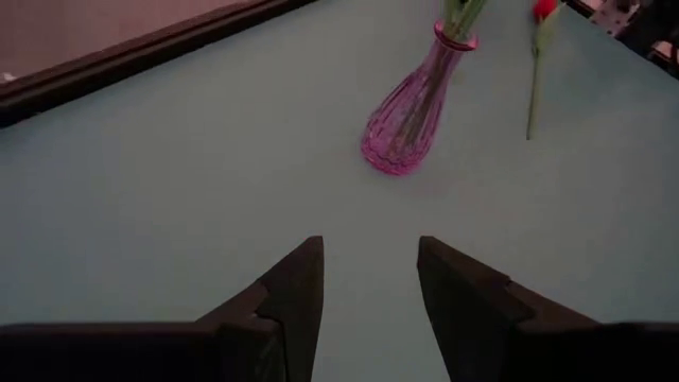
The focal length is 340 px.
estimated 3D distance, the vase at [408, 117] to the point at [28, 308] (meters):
0.318
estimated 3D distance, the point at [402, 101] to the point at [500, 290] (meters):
0.259
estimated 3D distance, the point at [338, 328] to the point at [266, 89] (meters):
0.256
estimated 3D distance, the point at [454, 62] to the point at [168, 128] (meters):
0.262
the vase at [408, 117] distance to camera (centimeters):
30.6
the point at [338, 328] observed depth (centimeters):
27.0
